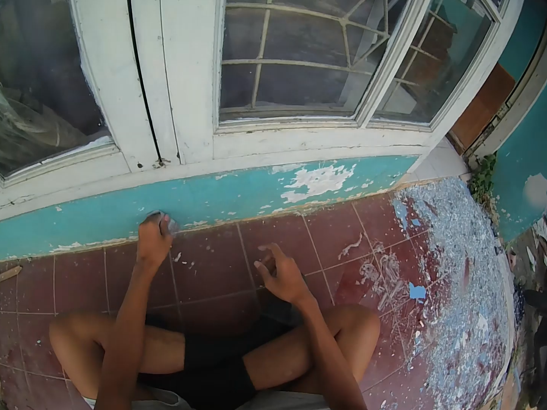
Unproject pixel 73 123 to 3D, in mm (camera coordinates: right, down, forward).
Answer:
(-379, -165, 304)

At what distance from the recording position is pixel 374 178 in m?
0.674

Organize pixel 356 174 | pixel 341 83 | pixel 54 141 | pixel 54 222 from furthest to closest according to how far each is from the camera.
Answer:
pixel 356 174 → pixel 341 83 → pixel 54 222 → pixel 54 141

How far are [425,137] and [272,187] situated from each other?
0.470 metres

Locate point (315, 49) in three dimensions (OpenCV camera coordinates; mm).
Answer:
(348, -1171, 1455)

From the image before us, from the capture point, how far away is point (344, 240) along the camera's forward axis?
69.0cm

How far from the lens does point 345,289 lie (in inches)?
24.16

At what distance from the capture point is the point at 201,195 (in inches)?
18.95

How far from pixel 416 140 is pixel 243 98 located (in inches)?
18.79

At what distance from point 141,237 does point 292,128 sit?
363 millimetres

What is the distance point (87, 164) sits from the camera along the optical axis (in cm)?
28.9

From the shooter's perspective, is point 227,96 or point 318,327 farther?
point 227,96

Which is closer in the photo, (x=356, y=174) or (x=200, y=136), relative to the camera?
(x=200, y=136)

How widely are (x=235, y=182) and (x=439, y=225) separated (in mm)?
888

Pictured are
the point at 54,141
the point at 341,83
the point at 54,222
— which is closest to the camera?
the point at 54,141

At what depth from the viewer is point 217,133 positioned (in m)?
0.347

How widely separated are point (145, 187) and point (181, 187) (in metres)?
0.076

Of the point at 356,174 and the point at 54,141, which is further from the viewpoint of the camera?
the point at 356,174

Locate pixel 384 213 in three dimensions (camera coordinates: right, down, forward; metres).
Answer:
(0.410, 0.029, 0.785)

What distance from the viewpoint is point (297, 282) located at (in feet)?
1.380

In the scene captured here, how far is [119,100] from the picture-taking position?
23.0 cm

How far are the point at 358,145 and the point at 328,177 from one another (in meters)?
0.127

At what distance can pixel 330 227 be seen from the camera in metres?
0.703
